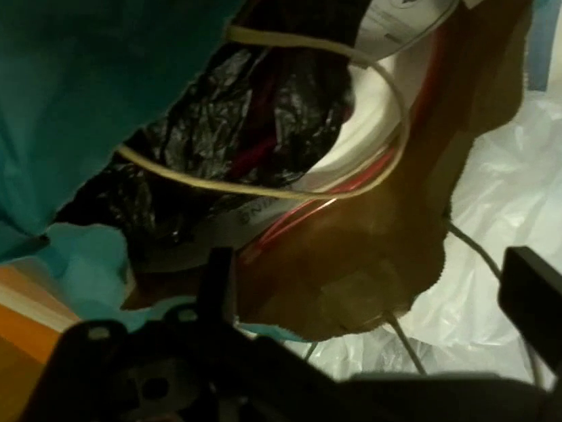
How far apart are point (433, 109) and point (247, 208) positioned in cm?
14.9

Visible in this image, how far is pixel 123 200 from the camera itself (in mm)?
270

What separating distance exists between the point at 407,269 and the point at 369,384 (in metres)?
0.218

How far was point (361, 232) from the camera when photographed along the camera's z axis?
348 mm

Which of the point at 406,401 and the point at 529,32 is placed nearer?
the point at 406,401

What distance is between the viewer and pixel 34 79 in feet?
0.823

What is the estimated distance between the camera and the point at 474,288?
30.6cm

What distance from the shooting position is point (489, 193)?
0.318 metres

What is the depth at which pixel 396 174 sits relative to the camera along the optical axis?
1.147 feet

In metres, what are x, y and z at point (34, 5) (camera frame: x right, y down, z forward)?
(-0.121, -0.101, 0.243)

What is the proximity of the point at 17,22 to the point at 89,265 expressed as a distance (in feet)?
0.424

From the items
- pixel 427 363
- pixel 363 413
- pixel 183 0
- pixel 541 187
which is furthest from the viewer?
pixel 427 363

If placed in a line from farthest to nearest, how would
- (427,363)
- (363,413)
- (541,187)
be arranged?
1. (427,363)
2. (541,187)
3. (363,413)

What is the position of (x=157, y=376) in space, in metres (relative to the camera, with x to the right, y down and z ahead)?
(-0.028, 0.038, 0.113)

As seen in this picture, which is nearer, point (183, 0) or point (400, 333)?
point (183, 0)

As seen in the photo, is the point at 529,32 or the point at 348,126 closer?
the point at 529,32

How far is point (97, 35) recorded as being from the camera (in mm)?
247

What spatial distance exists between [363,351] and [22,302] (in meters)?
0.250

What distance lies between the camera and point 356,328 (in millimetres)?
291

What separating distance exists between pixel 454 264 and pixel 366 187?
0.085 metres

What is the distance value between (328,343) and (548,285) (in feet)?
0.859

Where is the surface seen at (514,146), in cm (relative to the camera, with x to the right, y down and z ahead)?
(15.4, -4.3, 32.9)

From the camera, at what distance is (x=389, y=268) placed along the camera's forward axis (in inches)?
12.34
